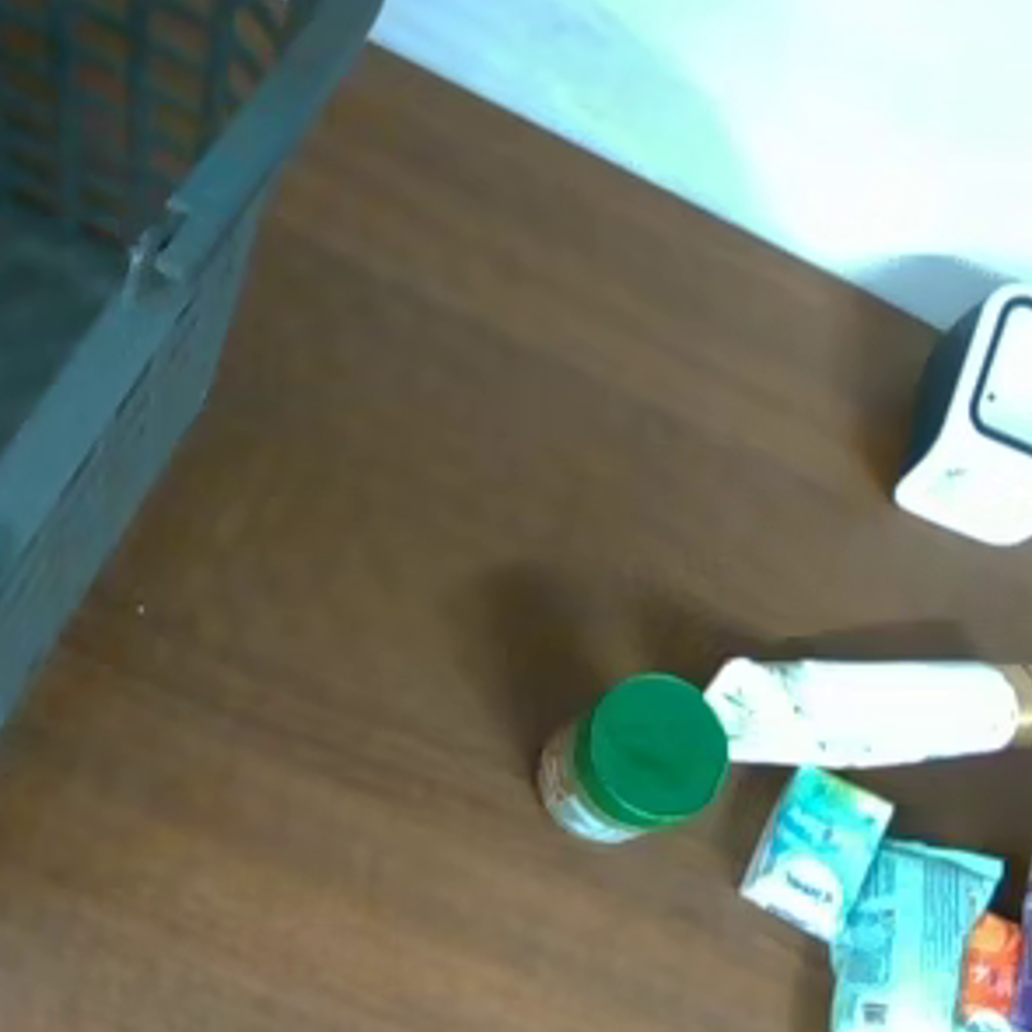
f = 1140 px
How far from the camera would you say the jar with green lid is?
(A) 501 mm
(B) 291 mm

(A) 501 mm

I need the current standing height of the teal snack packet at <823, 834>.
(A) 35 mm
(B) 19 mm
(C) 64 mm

(A) 35 mm

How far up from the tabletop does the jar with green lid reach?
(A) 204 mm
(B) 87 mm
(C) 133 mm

(B) 87 mm

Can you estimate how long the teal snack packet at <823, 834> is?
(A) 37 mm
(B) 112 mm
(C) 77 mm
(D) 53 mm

(C) 77 mm

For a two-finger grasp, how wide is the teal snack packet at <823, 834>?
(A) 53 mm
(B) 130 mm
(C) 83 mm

(A) 53 mm

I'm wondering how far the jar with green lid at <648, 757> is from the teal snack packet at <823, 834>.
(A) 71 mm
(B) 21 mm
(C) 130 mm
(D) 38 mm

(C) 130 mm

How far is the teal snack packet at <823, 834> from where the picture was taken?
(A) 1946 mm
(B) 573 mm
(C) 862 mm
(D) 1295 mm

(B) 573 mm

